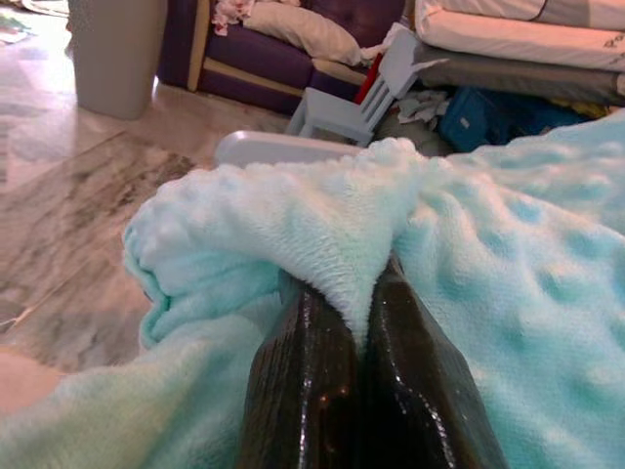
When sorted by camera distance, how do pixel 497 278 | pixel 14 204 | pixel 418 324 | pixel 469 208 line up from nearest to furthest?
pixel 418 324 < pixel 497 278 < pixel 469 208 < pixel 14 204

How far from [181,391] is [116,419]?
0.013 m

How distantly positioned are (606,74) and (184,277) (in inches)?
46.49

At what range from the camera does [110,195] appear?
4.057ft

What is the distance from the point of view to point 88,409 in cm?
6.7

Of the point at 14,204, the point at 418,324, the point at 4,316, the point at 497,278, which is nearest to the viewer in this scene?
the point at 418,324

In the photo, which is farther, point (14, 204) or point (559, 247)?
point (14, 204)

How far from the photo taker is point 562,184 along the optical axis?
0.143 metres

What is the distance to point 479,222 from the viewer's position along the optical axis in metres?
0.111

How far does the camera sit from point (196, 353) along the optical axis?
0.087m

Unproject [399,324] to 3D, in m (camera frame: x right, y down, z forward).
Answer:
(0.014, 0.015, 0.066)

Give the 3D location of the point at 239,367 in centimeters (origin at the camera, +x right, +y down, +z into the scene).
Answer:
(-1.7, 3.0, 9.0)

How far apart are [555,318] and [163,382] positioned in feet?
0.284

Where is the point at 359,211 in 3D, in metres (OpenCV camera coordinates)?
(0.009, -0.005, 0.085)

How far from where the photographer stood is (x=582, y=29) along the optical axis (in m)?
0.923

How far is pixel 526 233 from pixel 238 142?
0.420m

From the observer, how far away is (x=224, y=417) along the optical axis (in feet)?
0.257

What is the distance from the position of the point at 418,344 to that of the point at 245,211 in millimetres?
53

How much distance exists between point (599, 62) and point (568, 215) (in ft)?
3.550

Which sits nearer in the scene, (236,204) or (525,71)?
(236,204)

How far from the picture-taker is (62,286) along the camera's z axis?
0.964 m

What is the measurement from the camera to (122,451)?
67mm
